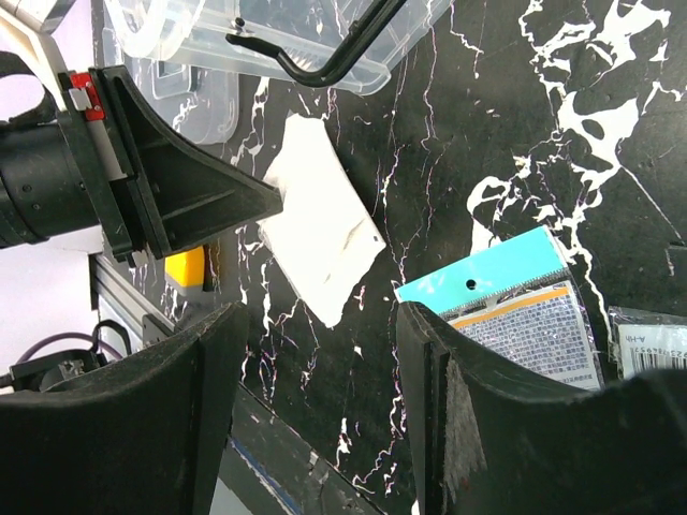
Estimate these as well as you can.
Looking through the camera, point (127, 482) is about 65 mm away.
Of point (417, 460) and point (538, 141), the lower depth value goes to point (417, 460).
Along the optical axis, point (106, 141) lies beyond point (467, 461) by 127 mm.
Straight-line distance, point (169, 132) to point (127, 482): 195 mm.
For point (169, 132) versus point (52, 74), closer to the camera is point (52, 74).
